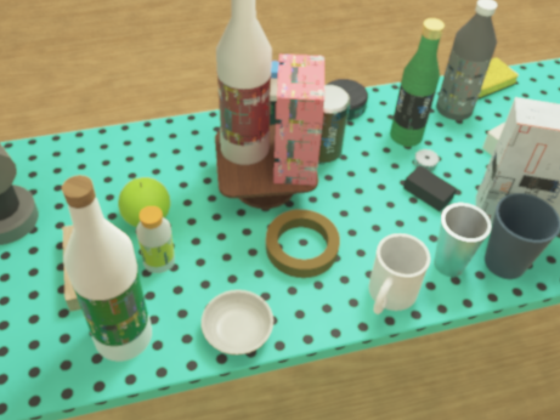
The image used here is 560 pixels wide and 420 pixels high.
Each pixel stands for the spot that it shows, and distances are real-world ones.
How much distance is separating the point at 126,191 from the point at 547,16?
7.312 feet

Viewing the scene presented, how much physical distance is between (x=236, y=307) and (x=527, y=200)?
439mm

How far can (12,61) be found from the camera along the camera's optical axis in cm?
226.2

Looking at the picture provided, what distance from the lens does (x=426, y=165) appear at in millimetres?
1056

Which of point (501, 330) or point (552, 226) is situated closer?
point (552, 226)

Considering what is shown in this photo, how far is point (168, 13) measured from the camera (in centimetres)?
248.5

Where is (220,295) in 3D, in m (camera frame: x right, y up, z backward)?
(-0.082, -0.117, -0.873)

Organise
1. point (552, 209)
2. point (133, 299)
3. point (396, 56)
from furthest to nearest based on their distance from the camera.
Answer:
point (396, 56) → point (552, 209) → point (133, 299)

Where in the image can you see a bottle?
(156, 240)

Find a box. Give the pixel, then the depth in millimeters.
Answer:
(299, 118), 848 millimeters

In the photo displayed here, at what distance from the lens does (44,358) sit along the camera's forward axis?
83.1 cm

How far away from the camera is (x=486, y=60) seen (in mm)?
1054

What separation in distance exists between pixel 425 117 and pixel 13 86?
1.636m

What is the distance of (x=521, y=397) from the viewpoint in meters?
1.516

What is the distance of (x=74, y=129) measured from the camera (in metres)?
2.047

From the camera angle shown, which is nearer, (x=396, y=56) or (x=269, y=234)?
(x=269, y=234)

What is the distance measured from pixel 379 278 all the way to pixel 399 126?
33.0cm

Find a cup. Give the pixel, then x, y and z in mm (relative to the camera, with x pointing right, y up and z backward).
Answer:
[457,248], at (243, -52, -870)

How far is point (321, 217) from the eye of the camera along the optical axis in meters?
0.967

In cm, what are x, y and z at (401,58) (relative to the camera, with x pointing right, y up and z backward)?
(45.4, 56.5, -234.5)
